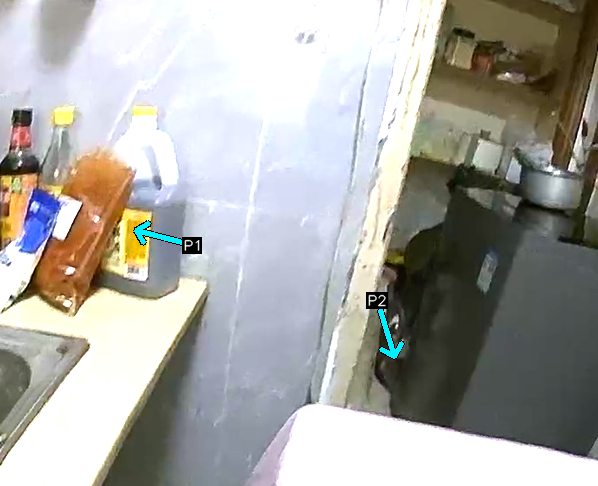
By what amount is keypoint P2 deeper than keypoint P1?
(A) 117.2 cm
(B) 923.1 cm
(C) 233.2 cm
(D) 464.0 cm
A

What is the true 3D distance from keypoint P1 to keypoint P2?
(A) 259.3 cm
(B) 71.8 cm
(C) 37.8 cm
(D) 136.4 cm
D

